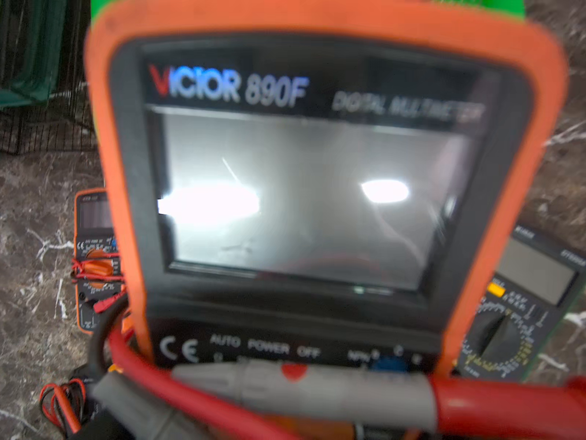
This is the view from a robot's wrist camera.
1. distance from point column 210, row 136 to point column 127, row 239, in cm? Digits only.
2.9
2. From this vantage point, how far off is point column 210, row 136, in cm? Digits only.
4.8
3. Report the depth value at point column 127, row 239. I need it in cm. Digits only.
5.4
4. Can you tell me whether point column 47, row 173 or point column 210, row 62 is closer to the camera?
point column 210, row 62
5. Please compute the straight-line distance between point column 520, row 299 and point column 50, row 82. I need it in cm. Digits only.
51.5
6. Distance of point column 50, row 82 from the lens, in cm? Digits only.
25.4
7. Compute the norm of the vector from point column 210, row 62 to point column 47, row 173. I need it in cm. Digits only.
50.0
